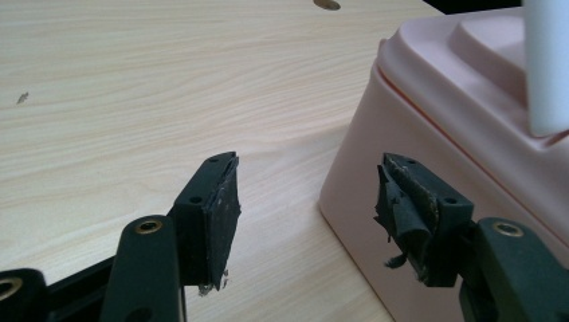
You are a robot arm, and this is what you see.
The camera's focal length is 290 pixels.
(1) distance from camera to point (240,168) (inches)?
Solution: It's 9.8 inches away.
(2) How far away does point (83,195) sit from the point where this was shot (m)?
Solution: Estimated at 0.209 metres.
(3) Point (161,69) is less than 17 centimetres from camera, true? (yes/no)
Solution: No
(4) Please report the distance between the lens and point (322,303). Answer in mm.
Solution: Somewhere near 189 millimetres.
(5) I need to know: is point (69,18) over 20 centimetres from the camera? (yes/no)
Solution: Yes
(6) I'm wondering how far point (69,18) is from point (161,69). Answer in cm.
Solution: approx 14.7 centimetres
